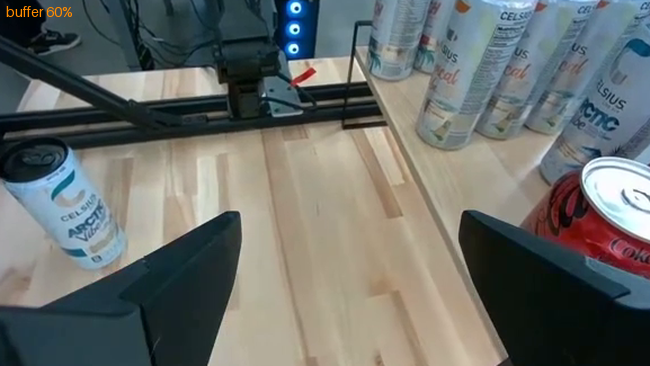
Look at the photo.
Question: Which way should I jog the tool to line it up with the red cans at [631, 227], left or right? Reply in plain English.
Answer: Should be right.

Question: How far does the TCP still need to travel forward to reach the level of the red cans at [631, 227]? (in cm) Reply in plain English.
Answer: 4.9 cm along the approach axis.

